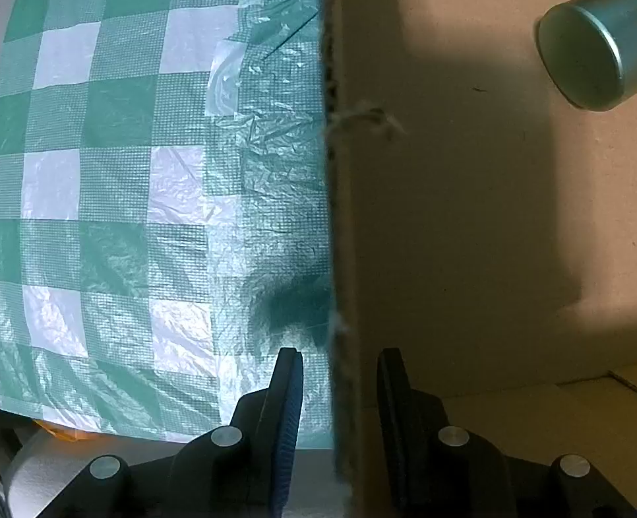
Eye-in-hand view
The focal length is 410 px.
* **viewer distance to the spot at (x=248, y=55):** 0.168 m.
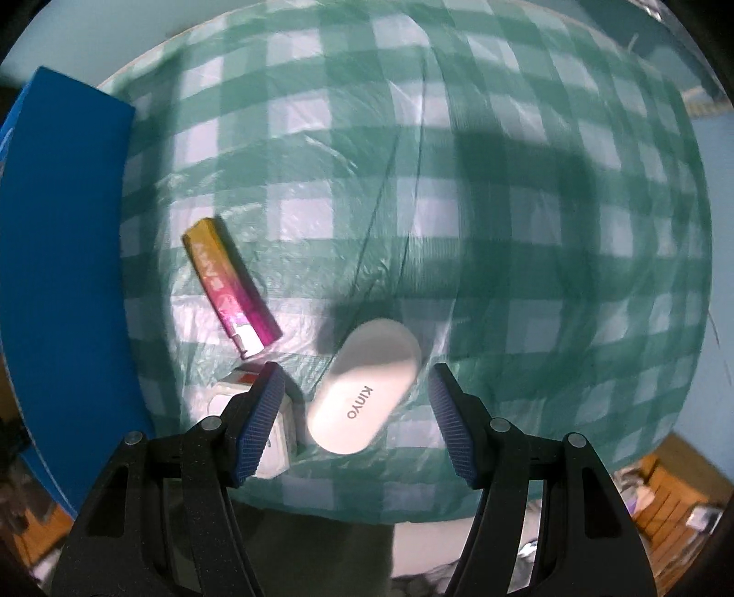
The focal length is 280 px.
* **viewer distance to the spot at (x=379, y=340):** 0.118 m.
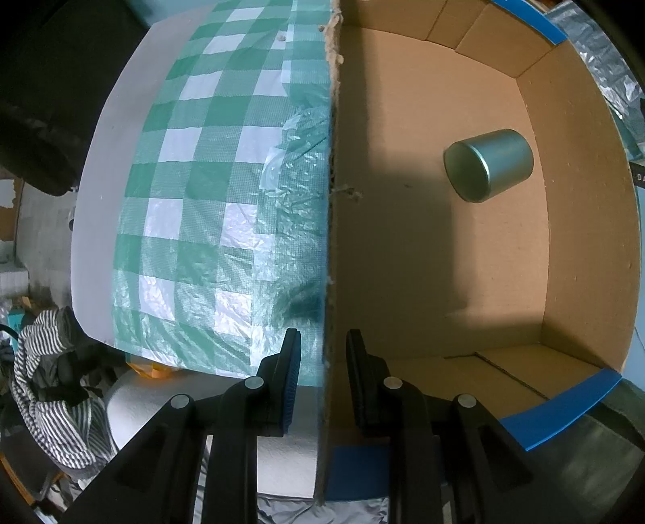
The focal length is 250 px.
* **viewer distance to the spot at (x=314, y=292):** 0.194 m.
